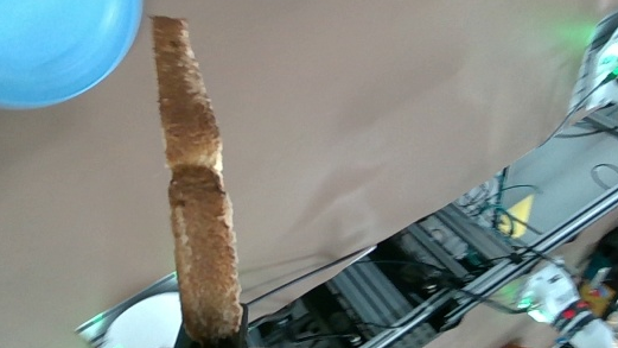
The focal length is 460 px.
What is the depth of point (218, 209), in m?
0.131
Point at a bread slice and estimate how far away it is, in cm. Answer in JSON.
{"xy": [201, 207], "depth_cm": 13.0}
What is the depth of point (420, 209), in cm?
92.0
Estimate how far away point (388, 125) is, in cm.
72.5
